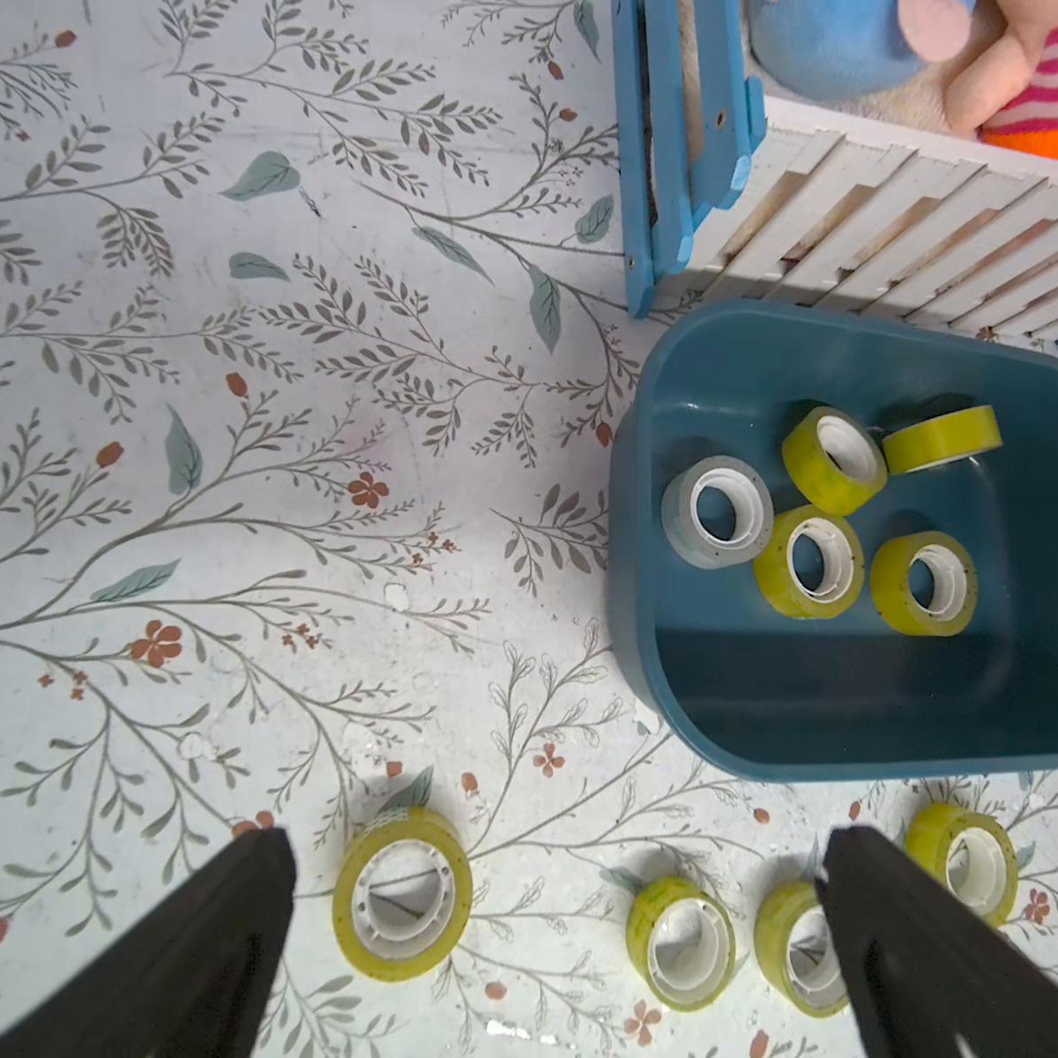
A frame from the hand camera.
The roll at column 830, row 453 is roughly 1.9 inches across.
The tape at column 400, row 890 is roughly 1.8 inches across.
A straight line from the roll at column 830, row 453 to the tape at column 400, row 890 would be 10.4 inches long.
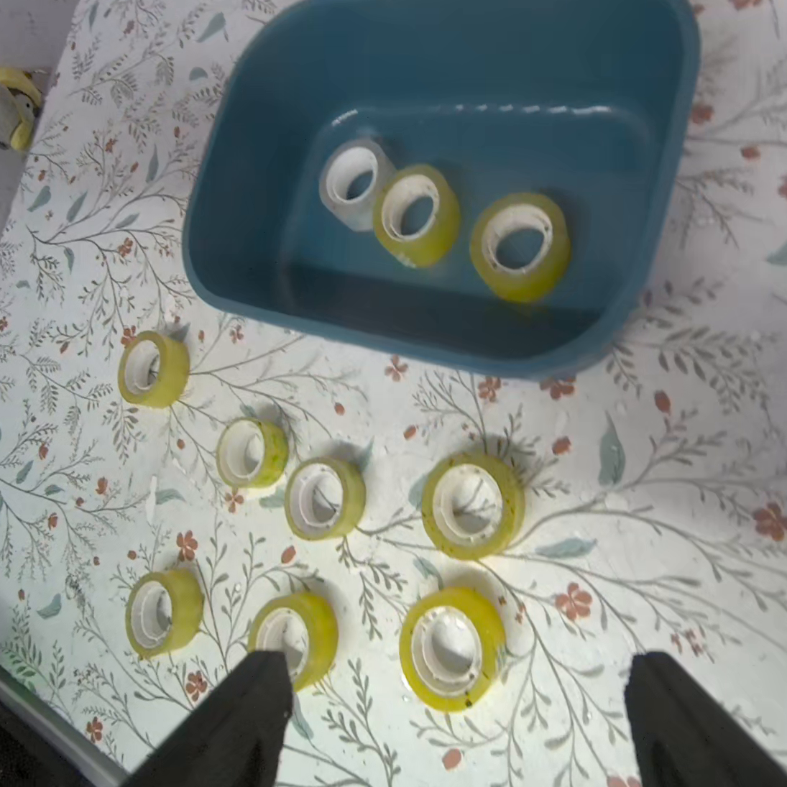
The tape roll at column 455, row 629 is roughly 1.9 inches across.
